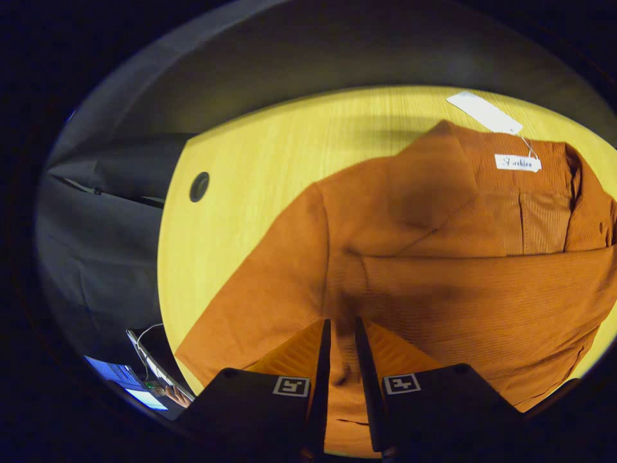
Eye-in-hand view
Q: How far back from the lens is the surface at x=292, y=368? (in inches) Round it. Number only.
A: 3
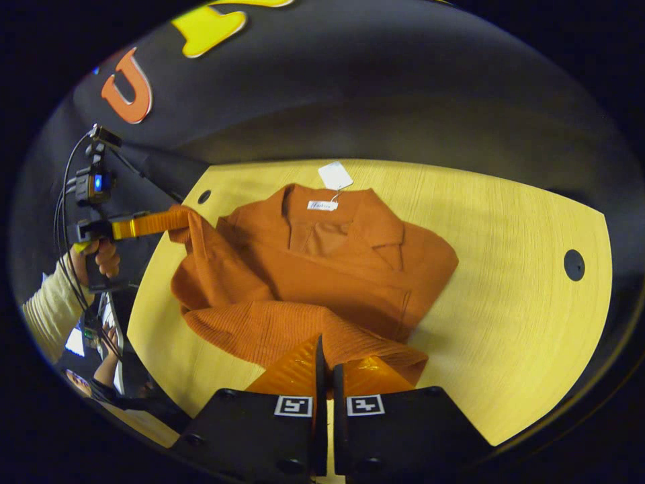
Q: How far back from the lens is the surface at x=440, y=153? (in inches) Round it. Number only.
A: 11
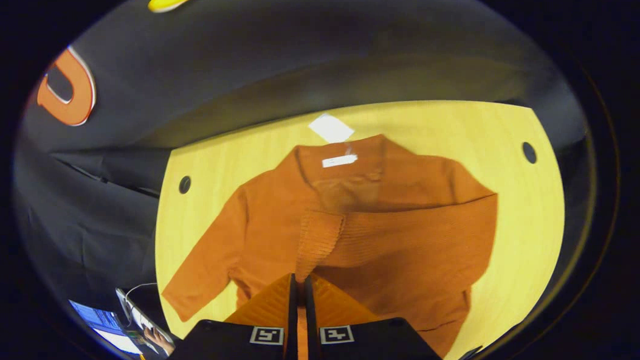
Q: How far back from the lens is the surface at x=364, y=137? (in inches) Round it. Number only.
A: 14
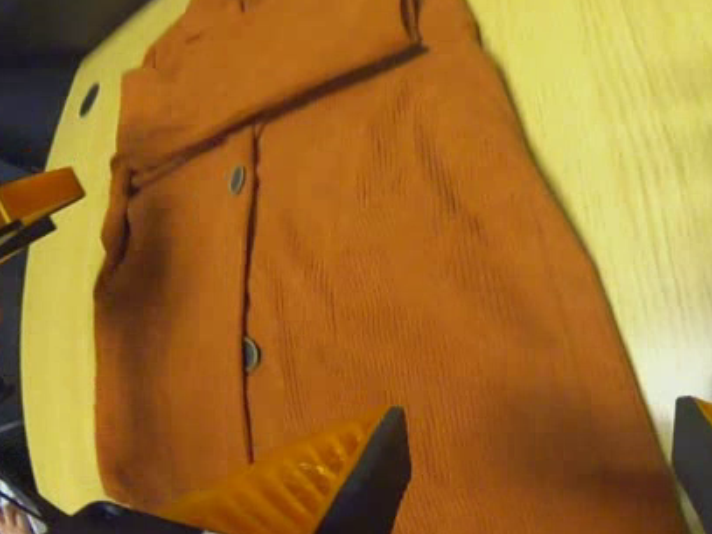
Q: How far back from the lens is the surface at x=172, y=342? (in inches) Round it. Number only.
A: 15
